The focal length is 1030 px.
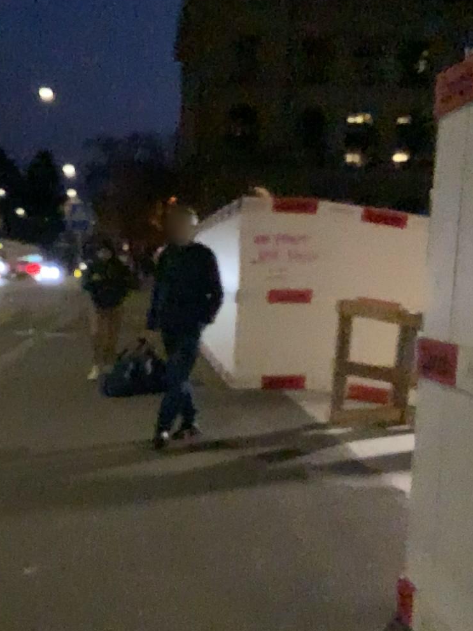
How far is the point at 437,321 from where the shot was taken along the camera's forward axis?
3.65 metres

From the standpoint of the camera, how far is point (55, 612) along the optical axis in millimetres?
3889

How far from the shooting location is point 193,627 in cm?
380

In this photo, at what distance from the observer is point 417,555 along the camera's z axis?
12.2 ft

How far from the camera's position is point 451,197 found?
3587 mm

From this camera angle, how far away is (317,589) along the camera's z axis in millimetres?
4316

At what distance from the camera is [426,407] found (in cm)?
372
